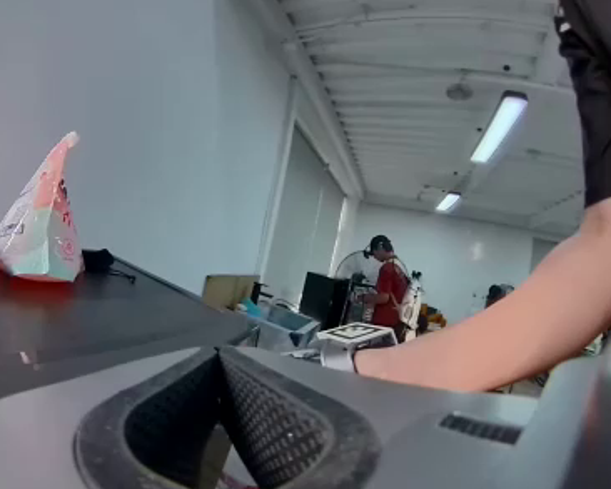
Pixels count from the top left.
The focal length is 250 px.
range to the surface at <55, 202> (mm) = 228
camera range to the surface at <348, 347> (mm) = 261
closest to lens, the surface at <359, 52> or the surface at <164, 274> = surface at <164, 274>
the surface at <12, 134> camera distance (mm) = 349
